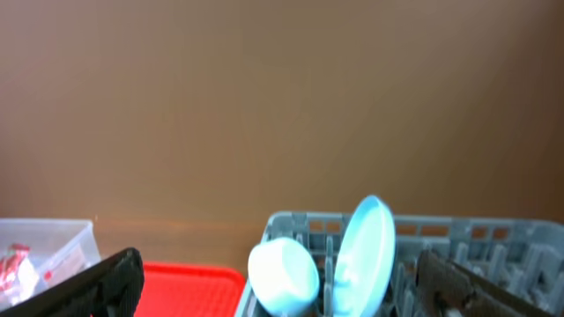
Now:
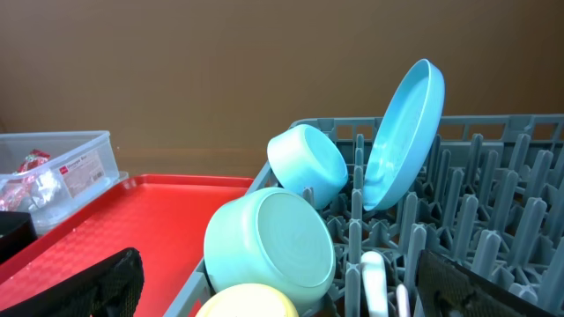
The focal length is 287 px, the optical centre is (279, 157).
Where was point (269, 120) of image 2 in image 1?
[247, 200]
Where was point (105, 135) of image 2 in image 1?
[88, 227]
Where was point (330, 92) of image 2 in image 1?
[303, 179]
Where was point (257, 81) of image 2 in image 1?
[236, 167]
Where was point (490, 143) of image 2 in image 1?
[439, 240]
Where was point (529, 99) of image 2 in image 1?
[470, 191]
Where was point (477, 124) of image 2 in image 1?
[427, 225]
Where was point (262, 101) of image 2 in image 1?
[240, 184]
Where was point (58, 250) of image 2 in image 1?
out of view
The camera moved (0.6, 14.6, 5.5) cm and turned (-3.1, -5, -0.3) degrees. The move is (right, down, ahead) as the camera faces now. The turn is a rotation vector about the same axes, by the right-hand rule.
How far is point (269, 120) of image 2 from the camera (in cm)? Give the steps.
In image 1: (247, 200)
Lens distortion: small
Corrected for the turn = (247, 200) rotated by (3.1, 5, 0.3) degrees = (272, 184)
Shift in y = 184 - 120 = 64 px
Pixels from centre = 184 - 157 = 27 px
Depth = (focal length * move down - pixels from centre * move ahead) / shift = (287 * 14.6 - 27 * 5.5) / 64 = (4190.2 - 148.5) / 64 = 4041.7 / 64 = 63.2 cm
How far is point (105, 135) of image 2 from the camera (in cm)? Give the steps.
In image 1: (88, 227)
Lens distortion: small
Corrected for the turn = (88, 227) rotated by (3.1, 5, 0.3) degrees = (124, 207)
Shift in y = 207 - 135 = 72 px
Pixels from centre = 207 - 157 = 50 px
Depth = (focal length * move down - pixels from centre * move ahead) / shift = (287 * 14.6 - 50 * 5.5) / 72 = (4190.2 - 275) / 72 = 3915.2 / 72 = 54.4 cm
